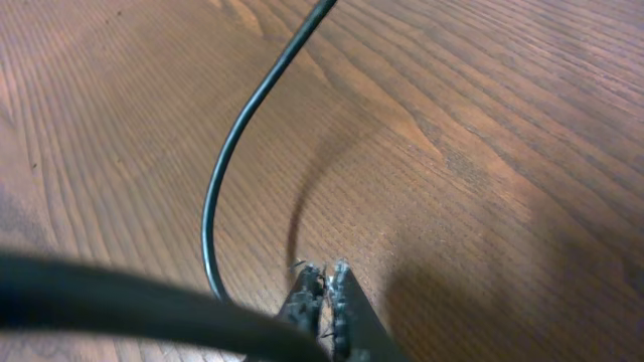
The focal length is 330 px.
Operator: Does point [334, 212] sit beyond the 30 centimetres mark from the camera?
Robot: No
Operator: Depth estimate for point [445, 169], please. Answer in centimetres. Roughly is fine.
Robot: Around 16 centimetres
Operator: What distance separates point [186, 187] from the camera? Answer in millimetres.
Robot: Around 185 millimetres
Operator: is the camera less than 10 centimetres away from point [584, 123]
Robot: No
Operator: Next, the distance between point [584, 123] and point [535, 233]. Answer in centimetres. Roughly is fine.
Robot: Around 6 centimetres
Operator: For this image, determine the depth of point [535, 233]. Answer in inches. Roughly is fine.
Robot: Around 5 inches
